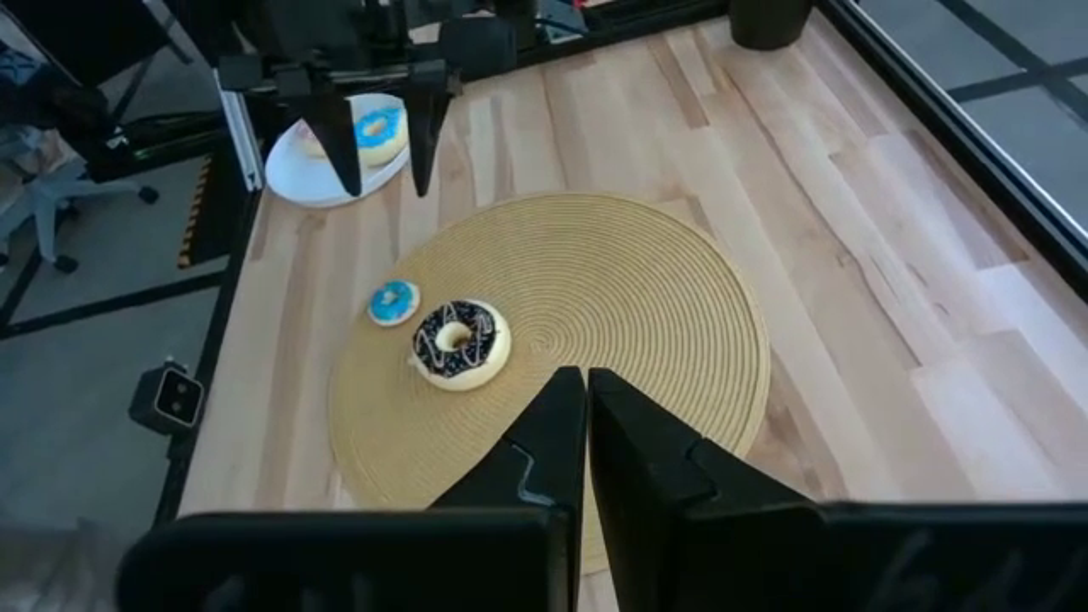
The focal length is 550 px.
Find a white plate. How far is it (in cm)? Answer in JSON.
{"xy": [303, 181], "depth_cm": 66.1}
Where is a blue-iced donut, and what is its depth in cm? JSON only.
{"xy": [395, 300], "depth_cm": 51.8}
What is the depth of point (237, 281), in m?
0.601
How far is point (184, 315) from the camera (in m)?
1.793
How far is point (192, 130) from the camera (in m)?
0.780
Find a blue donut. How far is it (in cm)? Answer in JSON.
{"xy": [383, 118], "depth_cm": 66.2}
